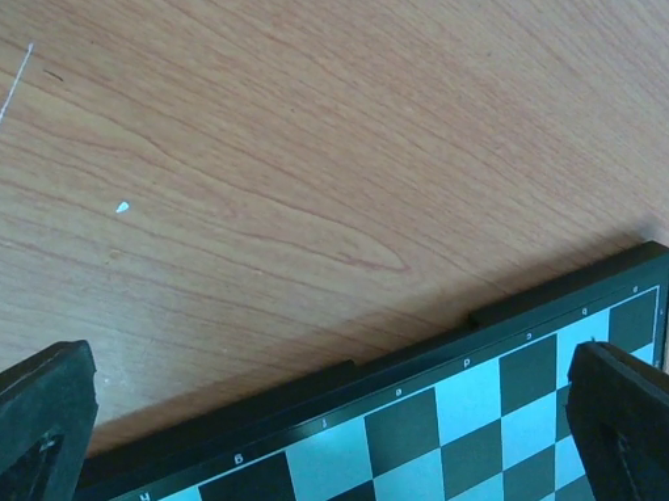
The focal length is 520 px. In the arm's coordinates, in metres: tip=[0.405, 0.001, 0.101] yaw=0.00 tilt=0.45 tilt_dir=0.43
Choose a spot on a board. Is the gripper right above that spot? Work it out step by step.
Board: pixel (457, 419)
Spot straight below the gripper: (229, 232)
Offset right in the image ≈ 0.086 m
Offset up in the image ≈ -0.089 m
Image right, in the arm's axes = (cos(yaw), sin(yaw)) = (cos(0.00), sin(0.00)) = (1.000, 0.000)
Image up, in the arm's axes = (-sin(yaw), cos(yaw)) = (0.000, 1.000)
Move = offset right × image right + offset up × image up = 0.086 × (1.000, 0.000) + (-0.089) × (0.000, 1.000) = (0.086, -0.089) m
Goal = tip + move = (0.405, 0.001) + (0.086, -0.089) = (0.491, -0.088) m
Distance to move = √(0.086² + (-0.089)²) = 0.124 m
Lined up (within 0.02 m)? 0.124 ≥ 0.02, so no
